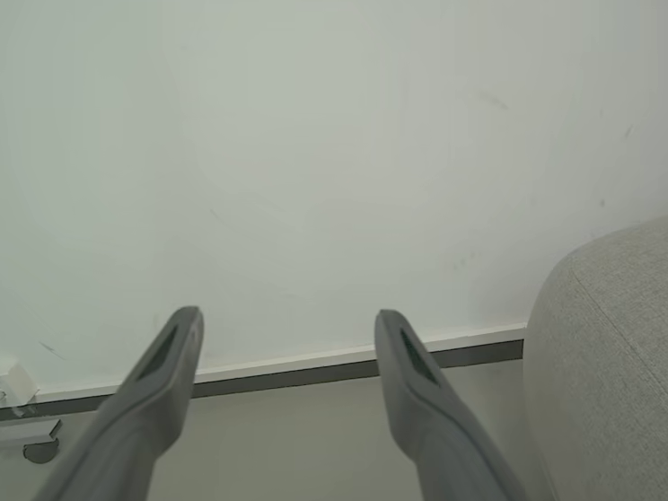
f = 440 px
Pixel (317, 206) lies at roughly 67.5 cm from the camera.
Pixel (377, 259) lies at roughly 70.8 cm from the camera.
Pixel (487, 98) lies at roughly 59.5 cm from the camera.
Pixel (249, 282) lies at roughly 74.3 cm from the camera.
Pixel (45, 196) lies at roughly 69.7 cm from the camera.
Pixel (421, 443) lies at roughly 8.0 cm from the camera.
